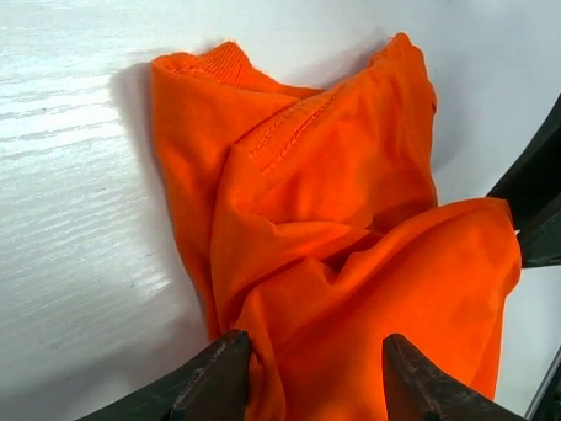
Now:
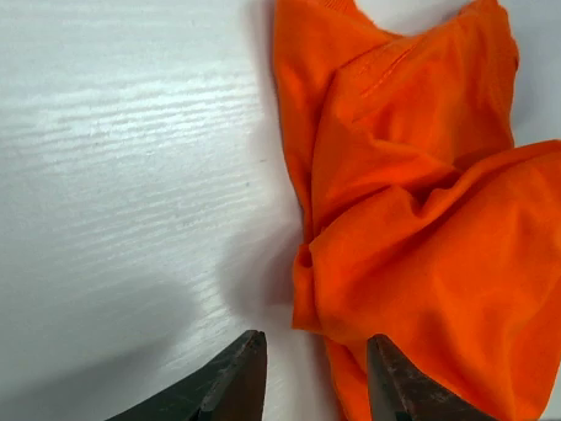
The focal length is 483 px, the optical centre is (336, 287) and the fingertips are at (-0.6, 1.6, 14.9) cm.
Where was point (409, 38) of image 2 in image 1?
[315, 98]
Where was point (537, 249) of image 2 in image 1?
[470, 311]
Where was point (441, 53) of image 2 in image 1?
[350, 111]
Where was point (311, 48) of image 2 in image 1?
[198, 127]
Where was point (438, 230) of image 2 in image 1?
[362, 304]
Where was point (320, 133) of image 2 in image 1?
[217, 219]
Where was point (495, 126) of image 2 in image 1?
[414, 175]
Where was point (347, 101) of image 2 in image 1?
[245, 182]
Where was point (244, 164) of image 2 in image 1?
[125, 264]
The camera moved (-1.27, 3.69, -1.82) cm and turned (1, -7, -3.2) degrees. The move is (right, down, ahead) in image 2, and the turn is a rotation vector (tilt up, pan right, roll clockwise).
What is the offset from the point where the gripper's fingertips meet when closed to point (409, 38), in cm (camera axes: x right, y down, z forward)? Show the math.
In image 1: (315, 98)
Lens distortion: small
Corrected for the turn = (315, 98) rotated by (-1, 7, 3.2) degrees = (384, 108)
Disparity in y = 108 - 38 = 70 px
Pixels from centre = 108 - 287 = -179 px
Depth = (focal length · move down - pixels from centre · move ahead) / disparity = (483 · 3.69 - (-179) · (-1.82)) / 70 = (1782.27 - 325.78) / 70 = 1456.49 / 70 = 20.8 cm
Right of the camera = (x - centre x) · depth / focal length = (409 - 336) · 20.8 / 483 = 3.1 cm
Down from the camera = (y - centre y) · depth / focal length = (38 - 287) · 20.8 / 483 = -10.7 cm
From the fingertips = (right, down, depth) - fingertips = (3.1, -10.7, 20.8) - (-0.6, 1.6, 14.9) = (3.7, -12.3, 5.9) cm
Is that point where the fingertips would close? no
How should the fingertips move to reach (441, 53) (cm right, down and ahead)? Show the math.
In image 1: (350, 111)
Lens distortion: small
Corrected for the turn = (350, 111) rotated by (-1, 7, 3.2) degrees = (419, 121)
Disparity in y = 121 - 53 = 68 px
Pixels from centre = 121 - 287 = -166 px
Depth = (focal length · move down - pixels from centre · move ahead) / disparity = (483 · 3.69 - (-166) · (-1.82)) / 68 = (1782.27 - 302.12) / 68 = 1480.15 / 68 = 21.8 cm
Right of the camera = (x - centre x) · depth / focal length = (441 - 336) · 21.8 / 483 = 4.7 cm
Down from the camera = (y - centre y) · depth / focal length = (53 - 287) · 21.8 / 483 = -10.6 cm
From the fingertips = (right, down, depth) - fingertips = (4.7, -10.6, 21.8) - (-0.6, 1.6, 14.9) = (5.3, -12.2, 6.9) cm
Is that point where the fingertips would close? no
